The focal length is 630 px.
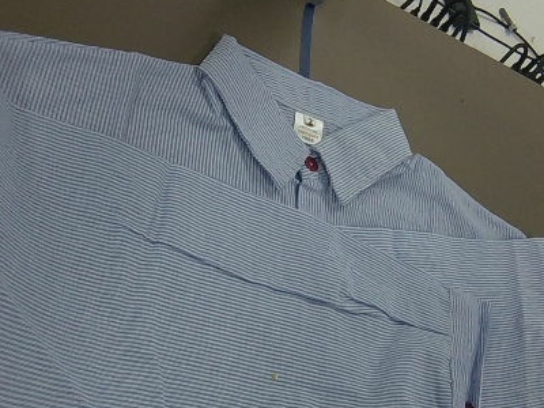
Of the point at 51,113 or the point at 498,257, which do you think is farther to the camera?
the point at 498,257

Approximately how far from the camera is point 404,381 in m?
0.450

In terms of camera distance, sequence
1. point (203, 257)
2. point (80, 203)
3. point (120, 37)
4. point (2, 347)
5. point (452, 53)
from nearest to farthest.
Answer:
point (2, 347)
point (80, 203)
point (203, 257)
point (120, 37)
point (452, 53)

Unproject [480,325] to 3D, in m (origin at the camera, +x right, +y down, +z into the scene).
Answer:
(0.173, 0.101, 0.516)

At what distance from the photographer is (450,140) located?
0.593 m

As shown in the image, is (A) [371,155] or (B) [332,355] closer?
(B) [332,355]

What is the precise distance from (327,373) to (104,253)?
0.165m

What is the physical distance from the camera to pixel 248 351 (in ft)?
1.297

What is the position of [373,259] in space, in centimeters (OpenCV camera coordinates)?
(7.8, 4.2, 48.2)

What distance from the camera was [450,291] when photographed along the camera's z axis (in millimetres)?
512

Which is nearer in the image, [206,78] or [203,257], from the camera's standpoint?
[203,257]

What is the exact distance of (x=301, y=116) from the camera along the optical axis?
499 millimetres

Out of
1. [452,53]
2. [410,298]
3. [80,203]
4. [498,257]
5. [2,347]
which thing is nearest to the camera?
[2,347]

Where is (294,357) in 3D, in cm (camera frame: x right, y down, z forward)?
(1.5, 10.0, 41.0)

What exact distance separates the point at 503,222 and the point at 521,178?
0.225ft

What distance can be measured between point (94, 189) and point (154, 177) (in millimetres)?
41

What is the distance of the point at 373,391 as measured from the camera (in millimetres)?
432

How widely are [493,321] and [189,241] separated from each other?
28.0cm

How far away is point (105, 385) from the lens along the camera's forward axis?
34.2 centimetres

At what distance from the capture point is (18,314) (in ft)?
1.079

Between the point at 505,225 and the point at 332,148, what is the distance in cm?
20.3

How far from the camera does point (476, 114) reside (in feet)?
2.067

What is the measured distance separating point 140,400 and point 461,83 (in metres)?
0.454
